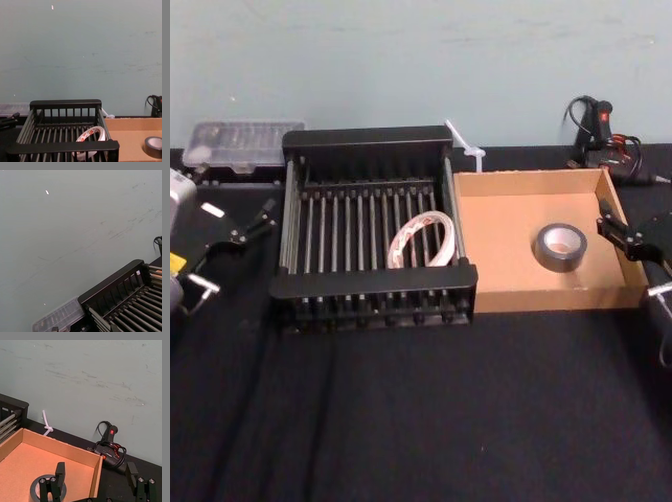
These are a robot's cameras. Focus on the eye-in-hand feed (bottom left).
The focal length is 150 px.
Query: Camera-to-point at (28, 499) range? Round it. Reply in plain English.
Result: Estimated at 10 inches.
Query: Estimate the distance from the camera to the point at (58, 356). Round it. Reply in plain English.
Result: The camera is 15 inches from the point at (58, 356).
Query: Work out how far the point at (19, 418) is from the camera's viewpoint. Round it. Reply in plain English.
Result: Looks like 14 inches.
